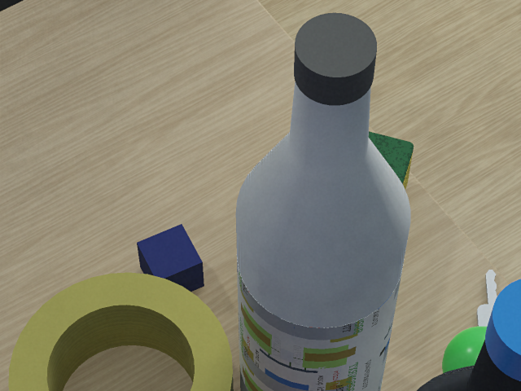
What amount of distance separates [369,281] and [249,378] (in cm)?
13.6

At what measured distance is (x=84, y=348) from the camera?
0.751 metres

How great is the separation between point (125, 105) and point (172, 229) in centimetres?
11.6

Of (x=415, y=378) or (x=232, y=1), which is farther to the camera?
(x=232, y=1)

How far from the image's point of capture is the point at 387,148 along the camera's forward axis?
791 millimetres

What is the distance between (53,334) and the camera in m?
0.718

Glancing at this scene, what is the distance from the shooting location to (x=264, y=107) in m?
0.856

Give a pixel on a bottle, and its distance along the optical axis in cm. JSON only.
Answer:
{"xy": [321, 229], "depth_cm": 55.9}

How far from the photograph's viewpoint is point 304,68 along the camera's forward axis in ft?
1.627

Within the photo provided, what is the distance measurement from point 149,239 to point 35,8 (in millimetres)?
212

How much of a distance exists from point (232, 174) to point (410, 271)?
0.123m

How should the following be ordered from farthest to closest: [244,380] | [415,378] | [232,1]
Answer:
[232,1]
[415,378]
[244,380]

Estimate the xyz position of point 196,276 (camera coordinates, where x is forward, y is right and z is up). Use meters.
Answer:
(0.775, -0.036, -0.046)

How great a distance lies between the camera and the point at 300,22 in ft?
6.282

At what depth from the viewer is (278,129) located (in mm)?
848

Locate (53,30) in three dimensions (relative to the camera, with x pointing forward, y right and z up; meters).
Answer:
(0.889, -0.134, 0.107)

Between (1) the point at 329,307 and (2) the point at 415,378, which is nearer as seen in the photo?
(1) the point at 329,307

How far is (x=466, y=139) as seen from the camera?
71.19 inches
